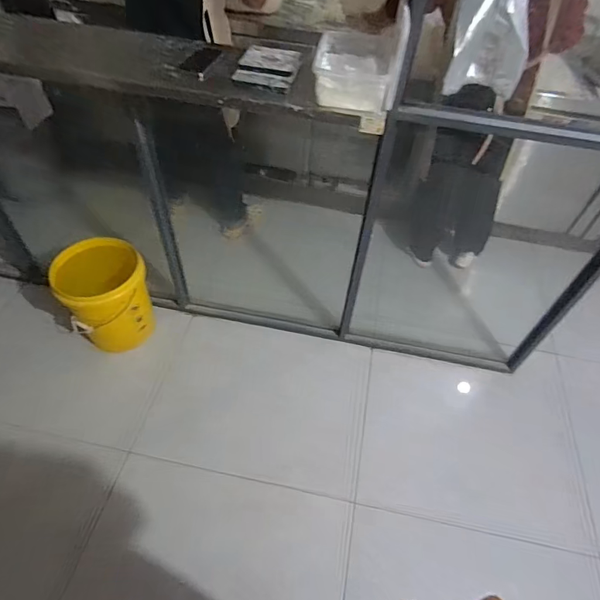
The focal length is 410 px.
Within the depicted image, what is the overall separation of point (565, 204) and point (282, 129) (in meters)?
1.43

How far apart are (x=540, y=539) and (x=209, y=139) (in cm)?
212.7

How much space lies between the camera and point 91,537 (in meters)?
1.31

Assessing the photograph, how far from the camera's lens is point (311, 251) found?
2202mm

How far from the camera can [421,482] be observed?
1504 millimetres

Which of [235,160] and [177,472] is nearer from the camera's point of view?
[177,472]

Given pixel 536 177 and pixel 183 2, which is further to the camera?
pixel 536 177

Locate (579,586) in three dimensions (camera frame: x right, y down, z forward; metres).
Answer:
(0.867, 0.892, 1.244)

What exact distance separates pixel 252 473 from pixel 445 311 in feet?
3.90

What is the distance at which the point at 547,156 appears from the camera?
2.05m

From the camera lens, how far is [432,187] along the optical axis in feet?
6.30

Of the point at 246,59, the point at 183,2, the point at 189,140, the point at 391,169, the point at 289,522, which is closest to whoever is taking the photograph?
the point at 246,59

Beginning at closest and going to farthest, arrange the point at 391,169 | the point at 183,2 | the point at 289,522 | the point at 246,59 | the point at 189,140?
the point at 246,59 < the point at 289,522 < the point at 183,2 < the point at 189,140 < the point at 391,169

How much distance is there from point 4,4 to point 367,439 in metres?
2.72

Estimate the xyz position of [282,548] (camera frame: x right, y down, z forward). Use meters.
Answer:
(-0.057, 0.800, 1.302)

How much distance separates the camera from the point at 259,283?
2313mm

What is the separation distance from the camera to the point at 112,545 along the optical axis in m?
1.31

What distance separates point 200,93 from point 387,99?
435 mm

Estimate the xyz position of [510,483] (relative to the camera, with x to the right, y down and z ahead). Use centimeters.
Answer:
(75.4, 65.8, 144.8)

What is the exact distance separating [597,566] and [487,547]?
0.31 meters

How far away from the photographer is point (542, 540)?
133.2cm

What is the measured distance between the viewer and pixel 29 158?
2239 mm

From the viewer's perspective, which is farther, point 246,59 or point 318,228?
point 318,228
